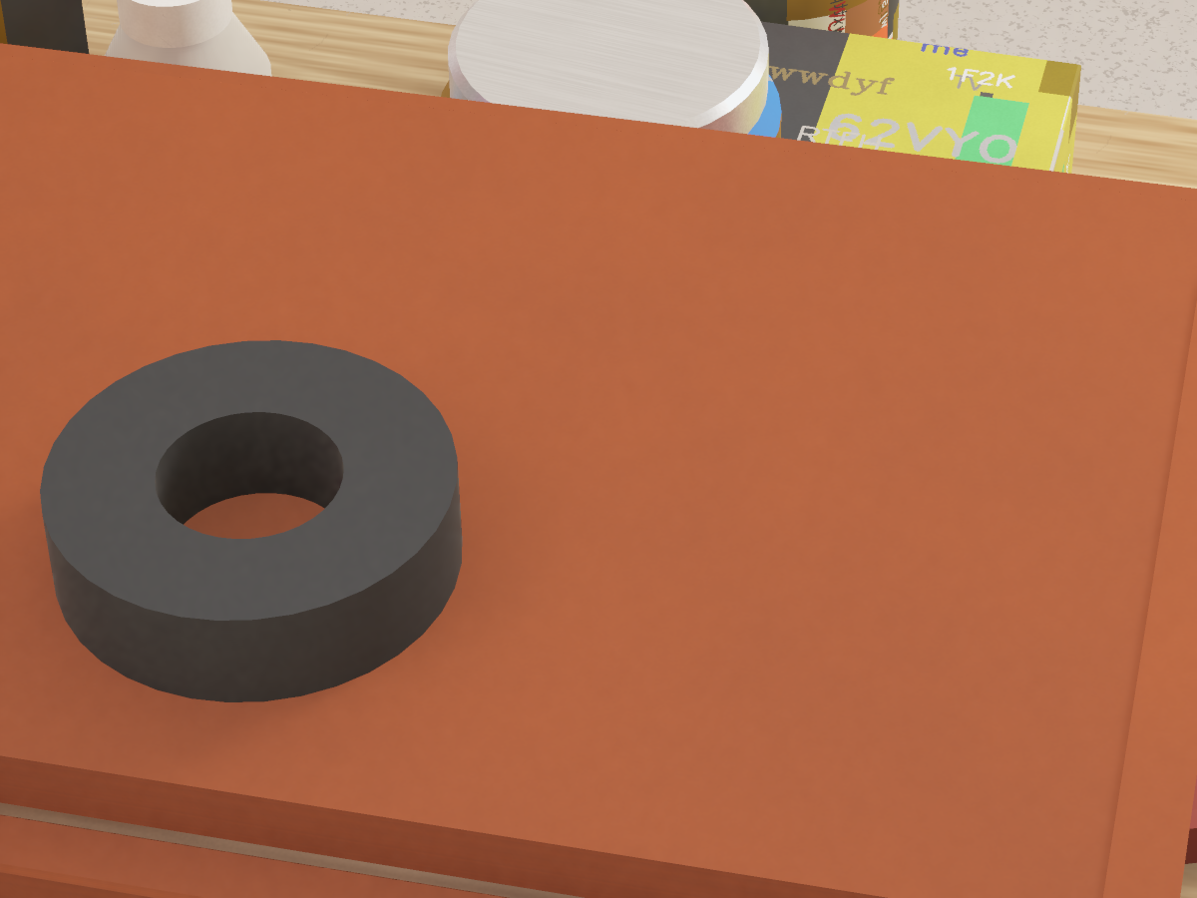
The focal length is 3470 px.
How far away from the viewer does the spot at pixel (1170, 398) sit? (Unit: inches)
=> 24.7 inches
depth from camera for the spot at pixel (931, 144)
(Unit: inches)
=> 35.8 inches
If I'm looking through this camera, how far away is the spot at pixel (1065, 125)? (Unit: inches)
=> 36.1 inches
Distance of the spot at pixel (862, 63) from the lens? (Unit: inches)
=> 36.9 inches
